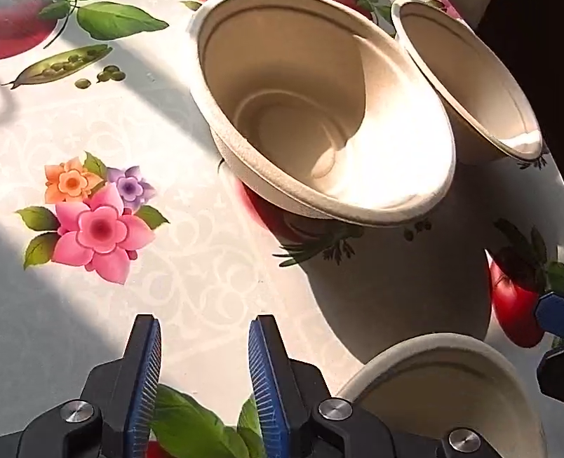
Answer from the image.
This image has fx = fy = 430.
Can you tell how far the surface at column 238, row 198 is from the camera? Reply in plain English.
The surface at column 238, row 198 sits 19.1 cm from the camera.
distance camera the surface at column 480, row 121
Reply in plain English.
The depth of the surface at column 480, row 121 is 29.0 cm.
How much farther from the camera is the surface at column 299, row 222 than the surface at column 271, row 190? Reply in plain English.
In this image, the surface at column 299, row 222 is behind the surface at column 271, row 190 by roughly 4.3 cm.
Distance from the surface at column 480, row 121 to the surface at column 176, row 52? Reply in plain English.
The segment joining the surface at column 176, row 52 and the surface at column 480, row 121 has a length of 21.9 cm.
